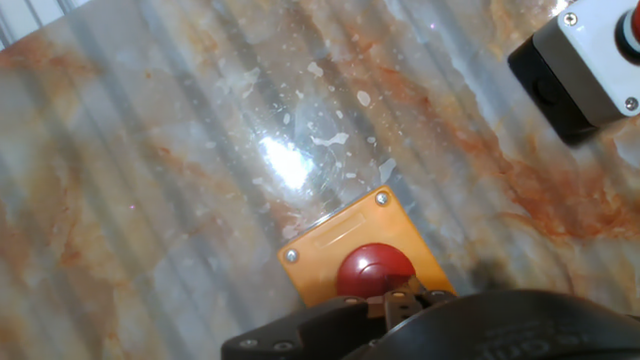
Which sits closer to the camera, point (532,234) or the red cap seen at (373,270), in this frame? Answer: red cap seen at (373,270)
